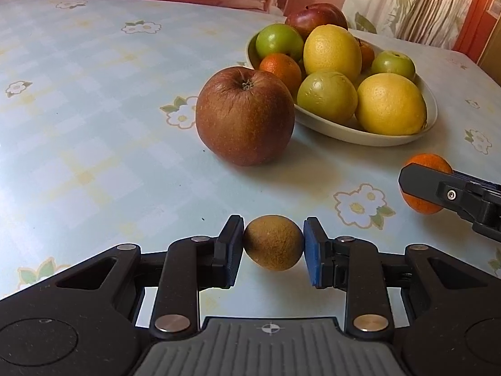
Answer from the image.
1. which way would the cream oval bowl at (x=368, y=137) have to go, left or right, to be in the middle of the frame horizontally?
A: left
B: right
A
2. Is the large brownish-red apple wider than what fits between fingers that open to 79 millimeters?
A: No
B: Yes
A
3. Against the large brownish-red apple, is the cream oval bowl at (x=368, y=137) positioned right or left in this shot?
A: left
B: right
B
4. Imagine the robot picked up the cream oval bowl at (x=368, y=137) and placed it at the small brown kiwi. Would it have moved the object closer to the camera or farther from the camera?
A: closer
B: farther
A
